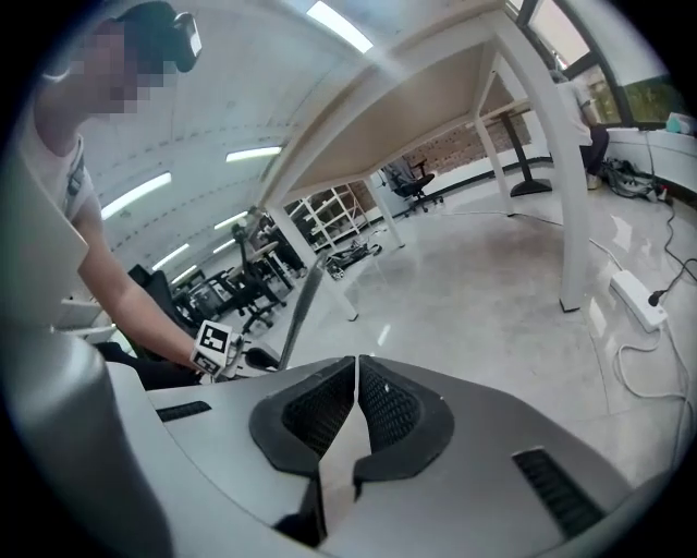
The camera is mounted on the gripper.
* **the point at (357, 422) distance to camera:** 39.9 centimetres.
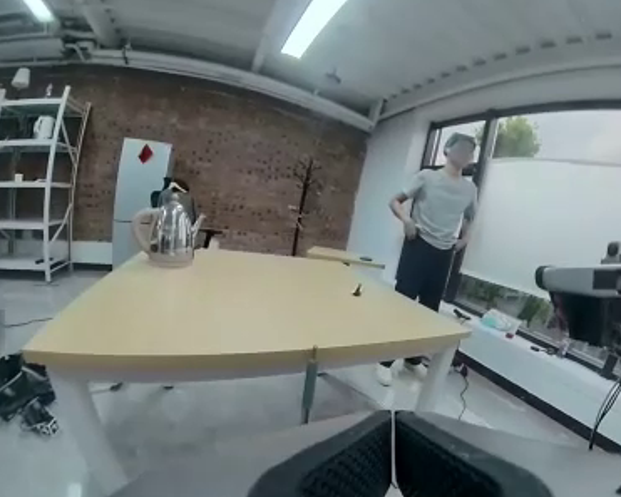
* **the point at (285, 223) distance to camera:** 369.5 centimetres.
